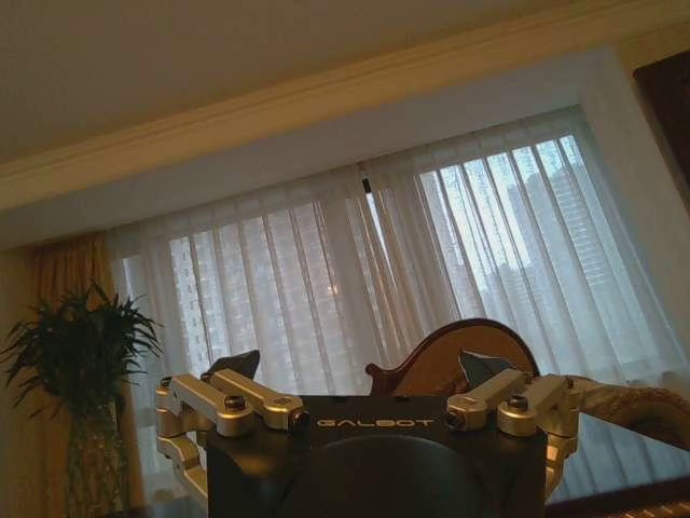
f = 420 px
State how much farther from the camera the spot at (142,413) is than the spot at (236,116).
Answer: 0.69m
State how much farther from the camera the spot at (552,142) is than the spot at (170,168).
Answer: 0.61m
State how much farther from the camera the spot at (240,236) is than the spot at (278,87).
Answer: 0.86m
Estimate the distance that separates the spot at (426,289) and the spot at (170,168).
Answer: 1.71m
What is the depth value of the spot at (426,289)?
Answer: 2.79m
What is the distance between the spot at (236,116) and the spot at (240,236), measured point to point?
Answer: 1.02m
need distance the spot at (142,413) to the spot at (552,142)
Answer: 3.34m
